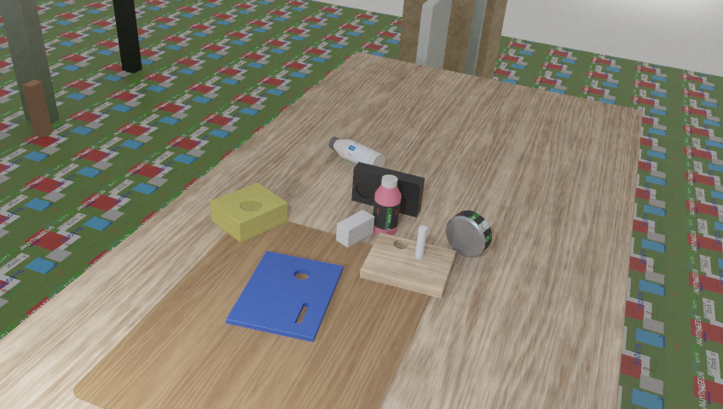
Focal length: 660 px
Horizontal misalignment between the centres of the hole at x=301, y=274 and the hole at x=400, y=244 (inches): 7.9
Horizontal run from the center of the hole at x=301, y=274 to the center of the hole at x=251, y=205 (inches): 7.5
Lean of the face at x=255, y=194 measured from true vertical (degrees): 89
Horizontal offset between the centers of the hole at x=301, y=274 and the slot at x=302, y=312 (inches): 3.9
